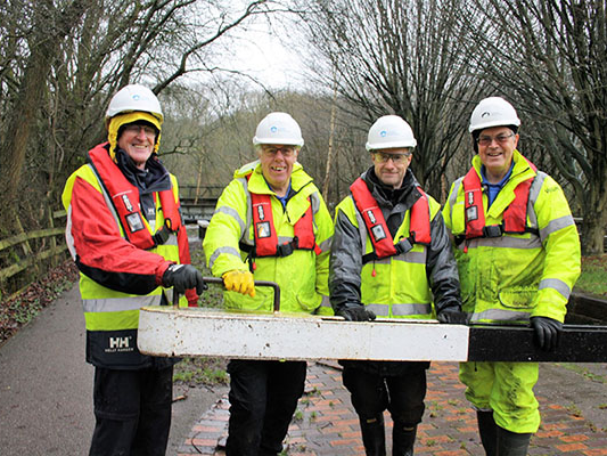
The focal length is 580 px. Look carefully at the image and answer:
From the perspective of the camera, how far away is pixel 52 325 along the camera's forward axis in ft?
26.8

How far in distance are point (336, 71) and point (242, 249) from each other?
42.8 feet

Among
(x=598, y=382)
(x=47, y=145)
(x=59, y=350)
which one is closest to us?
(x=598, y=382)

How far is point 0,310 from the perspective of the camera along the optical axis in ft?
27.3

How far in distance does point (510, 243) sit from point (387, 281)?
2.47 ft

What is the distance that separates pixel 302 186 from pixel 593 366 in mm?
4553

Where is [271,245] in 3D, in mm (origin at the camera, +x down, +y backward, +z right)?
(103, -3372, -186)

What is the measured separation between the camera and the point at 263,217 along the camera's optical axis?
3429 mm

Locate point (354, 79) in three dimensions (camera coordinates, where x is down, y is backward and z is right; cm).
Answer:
(-398, -1543, 137)

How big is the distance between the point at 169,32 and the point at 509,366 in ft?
47.4

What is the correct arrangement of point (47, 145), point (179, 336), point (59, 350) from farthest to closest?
point (47, 145)
point (59, 350)
point (179, 336)

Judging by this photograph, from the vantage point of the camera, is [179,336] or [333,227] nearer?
[179,336]

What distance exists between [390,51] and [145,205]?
12.2m

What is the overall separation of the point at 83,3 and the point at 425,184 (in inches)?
397

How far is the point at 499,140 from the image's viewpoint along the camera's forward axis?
135 inches

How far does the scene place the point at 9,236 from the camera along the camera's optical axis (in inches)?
395

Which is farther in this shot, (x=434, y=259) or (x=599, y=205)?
(x=599, y=205)

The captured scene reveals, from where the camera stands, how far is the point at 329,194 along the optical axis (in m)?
31.7

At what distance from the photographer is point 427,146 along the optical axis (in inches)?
613

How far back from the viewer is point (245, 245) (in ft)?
11.4

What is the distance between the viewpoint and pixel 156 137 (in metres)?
3.33

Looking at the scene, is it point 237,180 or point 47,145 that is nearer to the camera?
point 237,180

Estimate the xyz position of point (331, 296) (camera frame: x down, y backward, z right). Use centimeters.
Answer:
(39, -328, 16)
